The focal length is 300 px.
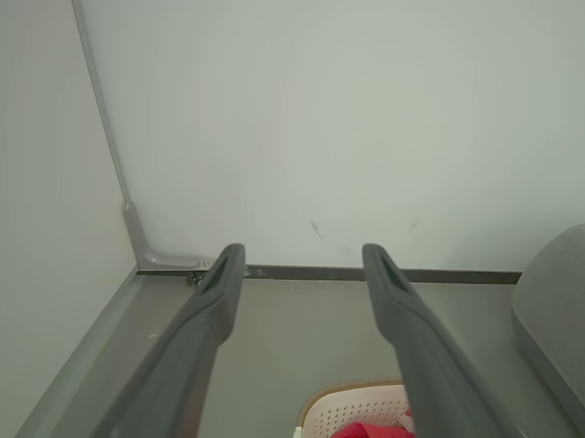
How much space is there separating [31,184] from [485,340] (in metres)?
1.023

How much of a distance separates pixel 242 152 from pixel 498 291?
0.857 metres

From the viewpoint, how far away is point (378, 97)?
67.1 centimetres

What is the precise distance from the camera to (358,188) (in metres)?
0.772

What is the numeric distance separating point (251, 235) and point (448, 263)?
595mm

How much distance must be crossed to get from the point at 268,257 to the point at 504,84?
2.401 ft

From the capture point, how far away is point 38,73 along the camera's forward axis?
0.534m

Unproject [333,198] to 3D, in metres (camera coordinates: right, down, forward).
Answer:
(0.108, -0.054, 0.789)

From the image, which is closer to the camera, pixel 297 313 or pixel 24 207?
pixel 24 207

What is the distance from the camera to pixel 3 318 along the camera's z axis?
1.478ft

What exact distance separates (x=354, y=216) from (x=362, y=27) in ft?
1.435

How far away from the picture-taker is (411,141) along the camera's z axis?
0.708 metres

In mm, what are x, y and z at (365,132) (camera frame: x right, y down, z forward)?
(176, -206, 707)

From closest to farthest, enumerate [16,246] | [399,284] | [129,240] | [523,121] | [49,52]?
[399,284]
[16,246]
[49,52]
[523,121]
[129,240]

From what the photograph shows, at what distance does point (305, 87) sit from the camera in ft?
2.212

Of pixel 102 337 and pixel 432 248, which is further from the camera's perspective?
pixel 432 248

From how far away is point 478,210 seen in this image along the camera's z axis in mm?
778

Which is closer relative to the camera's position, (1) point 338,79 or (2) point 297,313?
(1) point 338,79

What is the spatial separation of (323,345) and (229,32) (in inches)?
28.76

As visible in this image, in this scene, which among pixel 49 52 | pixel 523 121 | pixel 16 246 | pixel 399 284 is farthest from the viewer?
pixel 523 121

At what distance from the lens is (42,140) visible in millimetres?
544

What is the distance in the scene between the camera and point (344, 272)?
34.97 inches

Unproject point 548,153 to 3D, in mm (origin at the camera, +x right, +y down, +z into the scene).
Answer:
(640, -166, 690)
